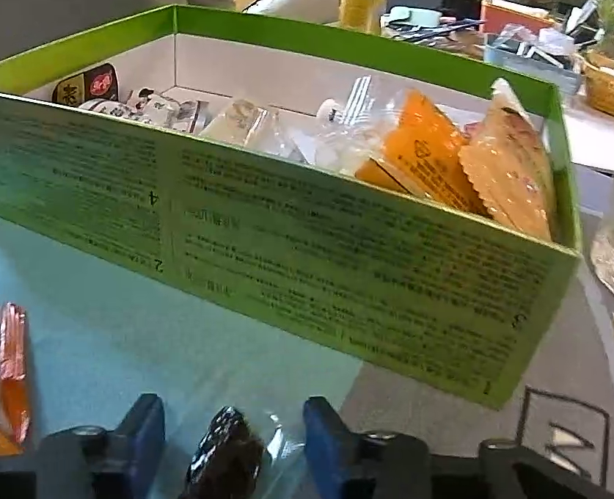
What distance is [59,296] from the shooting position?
200mm

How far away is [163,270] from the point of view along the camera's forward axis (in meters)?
0.21

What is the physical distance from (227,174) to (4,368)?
9.7cm

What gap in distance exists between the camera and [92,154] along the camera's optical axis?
0.632ft

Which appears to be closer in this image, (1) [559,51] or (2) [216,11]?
(2) [216,11]

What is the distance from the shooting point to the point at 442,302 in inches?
6.57

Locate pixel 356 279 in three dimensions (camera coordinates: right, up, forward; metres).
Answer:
(0.016, -0.010, 0.175)

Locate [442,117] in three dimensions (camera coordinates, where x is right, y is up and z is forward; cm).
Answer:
(4.5, 4.3, 17.2)

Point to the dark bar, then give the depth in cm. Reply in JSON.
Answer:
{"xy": [219, 472], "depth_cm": 12.1}

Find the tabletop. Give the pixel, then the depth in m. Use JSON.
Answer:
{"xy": [110, 318], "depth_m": 0.195}

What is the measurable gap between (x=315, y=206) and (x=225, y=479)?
0.09 m

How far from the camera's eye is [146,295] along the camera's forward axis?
0.21m

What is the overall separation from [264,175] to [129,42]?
0.22 meters

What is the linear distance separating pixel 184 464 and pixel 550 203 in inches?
5.82

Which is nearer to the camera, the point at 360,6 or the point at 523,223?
the point at 523,223

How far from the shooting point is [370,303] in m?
0.18

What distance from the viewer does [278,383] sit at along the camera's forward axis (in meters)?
0.18

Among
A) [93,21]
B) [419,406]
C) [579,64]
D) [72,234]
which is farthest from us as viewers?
[579,64]

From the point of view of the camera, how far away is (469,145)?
0.556ft
